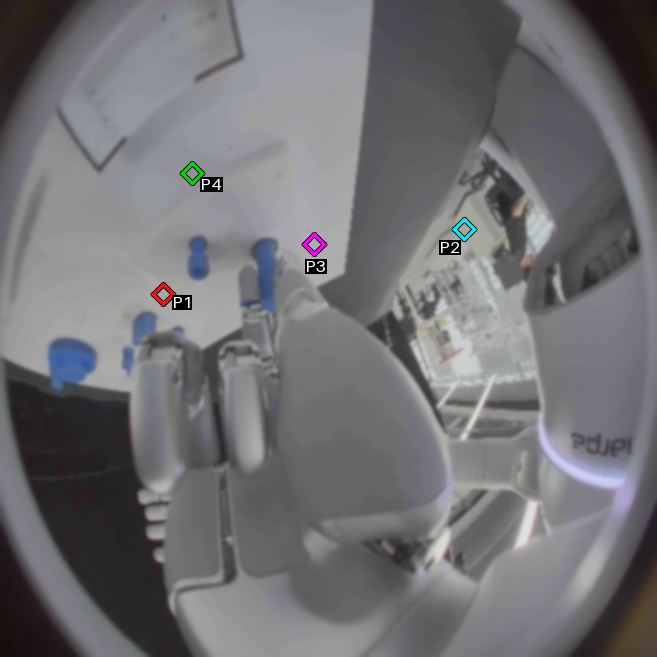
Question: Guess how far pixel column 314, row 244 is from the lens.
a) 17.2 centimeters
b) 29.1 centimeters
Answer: a

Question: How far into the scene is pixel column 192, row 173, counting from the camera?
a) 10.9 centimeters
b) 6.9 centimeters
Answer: b

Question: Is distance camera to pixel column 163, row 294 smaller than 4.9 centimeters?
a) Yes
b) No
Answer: b

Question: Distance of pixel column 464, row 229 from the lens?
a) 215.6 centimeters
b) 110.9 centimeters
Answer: a

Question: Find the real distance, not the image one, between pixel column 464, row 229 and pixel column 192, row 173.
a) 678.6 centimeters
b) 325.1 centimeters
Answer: b

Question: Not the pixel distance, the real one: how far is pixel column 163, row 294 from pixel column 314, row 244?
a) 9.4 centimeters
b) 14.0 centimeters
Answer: b

